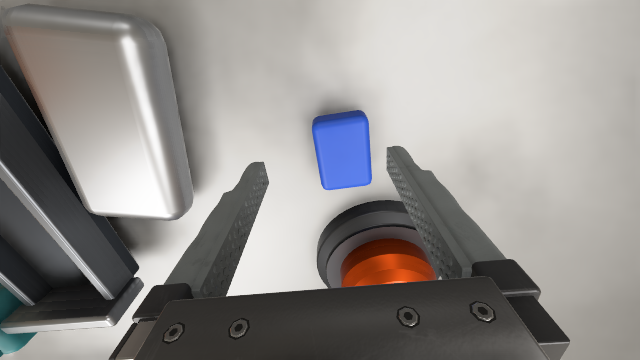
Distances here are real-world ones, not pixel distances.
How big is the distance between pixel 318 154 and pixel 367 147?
4.4cm

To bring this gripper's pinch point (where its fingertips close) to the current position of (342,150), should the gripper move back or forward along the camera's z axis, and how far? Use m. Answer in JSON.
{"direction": "forward", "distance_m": 0.053}

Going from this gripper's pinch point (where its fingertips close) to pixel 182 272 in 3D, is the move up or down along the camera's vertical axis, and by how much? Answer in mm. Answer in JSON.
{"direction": "down", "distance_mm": 42}

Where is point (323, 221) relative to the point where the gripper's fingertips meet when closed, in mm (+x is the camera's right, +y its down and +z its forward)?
(0, 59, 130)

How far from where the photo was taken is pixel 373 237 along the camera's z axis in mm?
268

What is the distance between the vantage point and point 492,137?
24.5 cm

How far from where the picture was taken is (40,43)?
16.8cm

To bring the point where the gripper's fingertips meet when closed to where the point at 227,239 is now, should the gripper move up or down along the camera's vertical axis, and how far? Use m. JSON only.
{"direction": "down", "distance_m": 0.034}

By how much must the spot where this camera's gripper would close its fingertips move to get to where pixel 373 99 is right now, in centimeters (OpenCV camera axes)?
(4.5, -6.4, 6.0)

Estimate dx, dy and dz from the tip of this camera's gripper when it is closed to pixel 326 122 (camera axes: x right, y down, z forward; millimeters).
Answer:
(2, -39, 44)

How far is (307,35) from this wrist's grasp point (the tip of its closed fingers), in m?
0.12

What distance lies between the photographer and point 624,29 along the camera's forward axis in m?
0.20

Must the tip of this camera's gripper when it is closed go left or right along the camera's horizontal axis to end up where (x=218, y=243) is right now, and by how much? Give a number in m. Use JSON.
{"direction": "left", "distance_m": 0.044}

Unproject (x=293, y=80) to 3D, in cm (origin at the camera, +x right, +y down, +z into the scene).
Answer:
(-2.3, -8.8, 22.1)

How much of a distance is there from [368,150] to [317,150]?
46 millimetres

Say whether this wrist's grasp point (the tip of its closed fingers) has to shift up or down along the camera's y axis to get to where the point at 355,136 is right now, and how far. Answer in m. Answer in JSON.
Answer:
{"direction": "up", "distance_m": 0.028}

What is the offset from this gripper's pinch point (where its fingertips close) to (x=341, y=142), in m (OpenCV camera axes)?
(0.015, -0.023, 0.049)

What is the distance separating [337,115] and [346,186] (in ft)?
0.22

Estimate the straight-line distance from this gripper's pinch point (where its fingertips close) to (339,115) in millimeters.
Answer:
71

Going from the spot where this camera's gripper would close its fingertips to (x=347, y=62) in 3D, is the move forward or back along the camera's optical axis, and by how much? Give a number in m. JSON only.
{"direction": "forward", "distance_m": 0.045}
